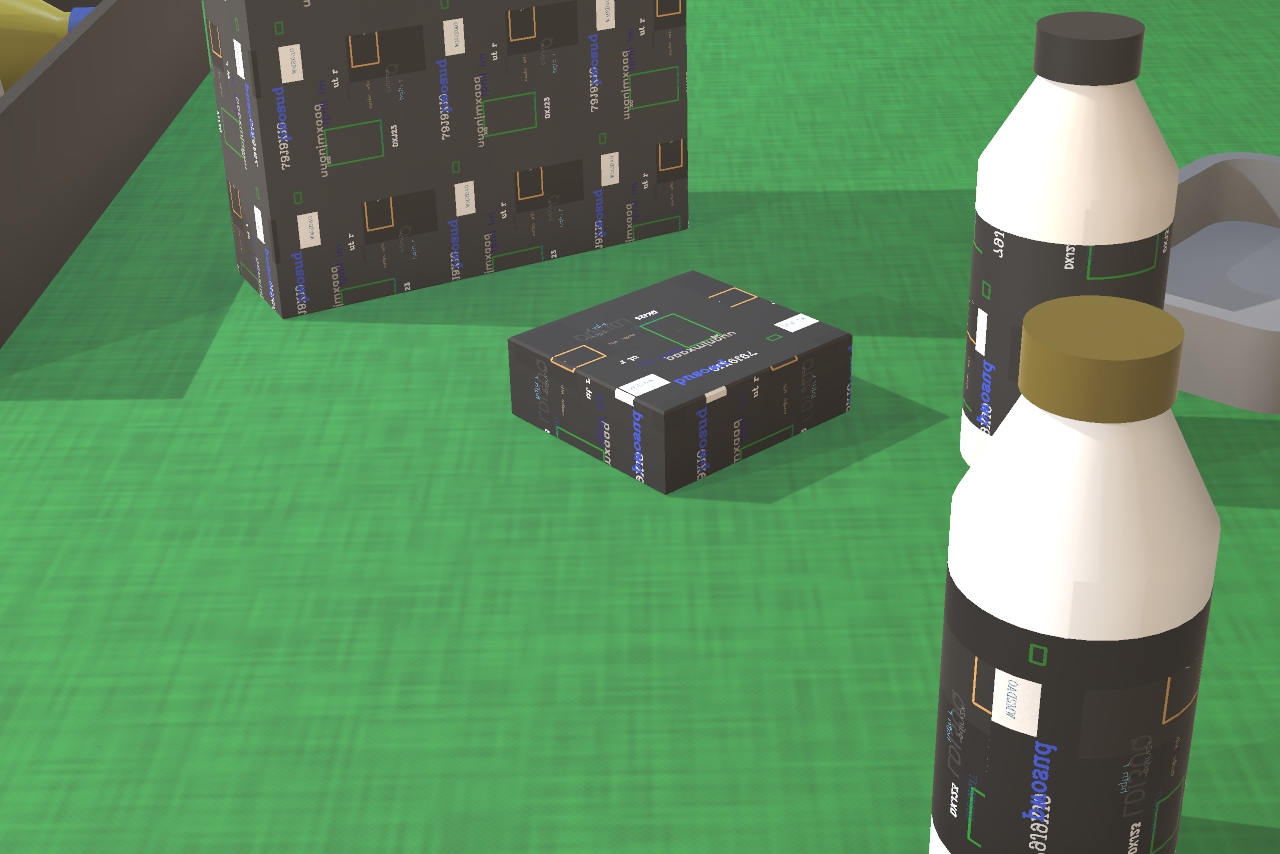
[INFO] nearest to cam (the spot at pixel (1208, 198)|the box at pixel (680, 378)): The box at pixel (680, 378).
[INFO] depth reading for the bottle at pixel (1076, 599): 35.4 cm.
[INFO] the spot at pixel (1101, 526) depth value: 35.1 cm.
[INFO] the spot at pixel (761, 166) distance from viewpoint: 83.6 cm.
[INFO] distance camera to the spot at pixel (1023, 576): 35.7 cm.
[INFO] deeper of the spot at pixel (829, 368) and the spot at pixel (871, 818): The spot at pixel (829, 368).
